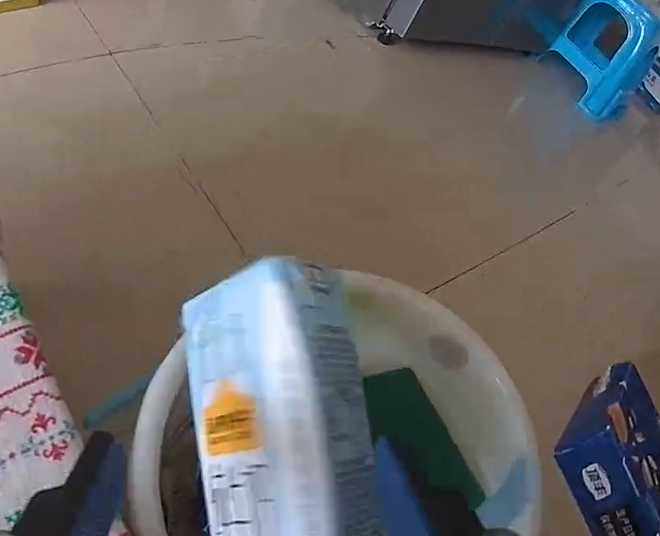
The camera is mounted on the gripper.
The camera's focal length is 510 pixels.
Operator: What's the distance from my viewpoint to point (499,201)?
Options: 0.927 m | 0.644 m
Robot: 0.927 m
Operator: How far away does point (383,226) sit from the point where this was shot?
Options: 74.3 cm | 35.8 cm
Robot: 74.3 cm
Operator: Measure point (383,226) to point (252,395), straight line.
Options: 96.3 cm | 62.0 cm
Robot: 62.0 cm
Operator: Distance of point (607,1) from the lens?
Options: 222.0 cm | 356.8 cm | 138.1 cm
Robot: 138.1 cm
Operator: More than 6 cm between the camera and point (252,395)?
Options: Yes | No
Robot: Yes
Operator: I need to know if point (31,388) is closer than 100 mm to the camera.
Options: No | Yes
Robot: No
